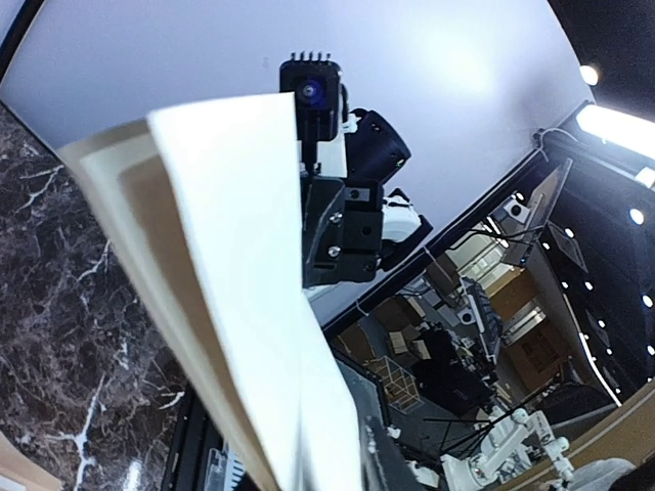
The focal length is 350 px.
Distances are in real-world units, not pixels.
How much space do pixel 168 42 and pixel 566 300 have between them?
664.0 centimetres

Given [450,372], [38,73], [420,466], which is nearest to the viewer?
[38,73]

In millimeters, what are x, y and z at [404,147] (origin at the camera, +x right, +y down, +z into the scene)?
(74, -85, 287)

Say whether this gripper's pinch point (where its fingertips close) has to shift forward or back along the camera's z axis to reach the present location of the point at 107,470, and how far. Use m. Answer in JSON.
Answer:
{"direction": "back", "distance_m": 0.035}

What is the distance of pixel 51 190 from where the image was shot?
0.488 m

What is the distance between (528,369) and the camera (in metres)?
5.011

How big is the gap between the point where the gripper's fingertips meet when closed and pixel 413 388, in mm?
3152

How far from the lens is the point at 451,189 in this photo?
0.692m

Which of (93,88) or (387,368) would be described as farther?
(387,368)

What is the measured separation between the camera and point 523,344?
17.002 ft

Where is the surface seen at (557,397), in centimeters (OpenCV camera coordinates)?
(187.1, 118.1, 214.1)

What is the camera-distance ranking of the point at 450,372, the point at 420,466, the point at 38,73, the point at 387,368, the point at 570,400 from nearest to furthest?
the point at 38,73
the point at 420,466
the point at 570,400
the point at 387,368
the point at 450,372

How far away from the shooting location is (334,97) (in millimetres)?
193

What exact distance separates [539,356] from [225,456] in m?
6.248

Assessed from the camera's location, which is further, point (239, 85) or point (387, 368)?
point (387, 368)

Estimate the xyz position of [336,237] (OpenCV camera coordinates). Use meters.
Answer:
(0.011, -0.006, 0.221)

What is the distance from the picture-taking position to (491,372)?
3577mm

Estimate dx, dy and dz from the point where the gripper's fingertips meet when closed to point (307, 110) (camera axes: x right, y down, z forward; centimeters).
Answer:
(-0.9, -13.4, 10.5)

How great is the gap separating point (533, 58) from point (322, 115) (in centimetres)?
65.0

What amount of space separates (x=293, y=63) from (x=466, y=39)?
0.552 m

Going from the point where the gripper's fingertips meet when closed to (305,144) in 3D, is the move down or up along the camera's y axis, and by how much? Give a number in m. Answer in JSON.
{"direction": "up", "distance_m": 0.116}

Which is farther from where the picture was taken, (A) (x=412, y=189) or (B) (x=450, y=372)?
(B) (x=450, y=372)

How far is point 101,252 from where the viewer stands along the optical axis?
20.13 inches

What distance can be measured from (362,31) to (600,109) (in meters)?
0.444

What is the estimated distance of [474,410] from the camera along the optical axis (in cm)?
352.0

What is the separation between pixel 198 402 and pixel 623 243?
175.47 inches

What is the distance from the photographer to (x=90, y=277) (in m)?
0.460
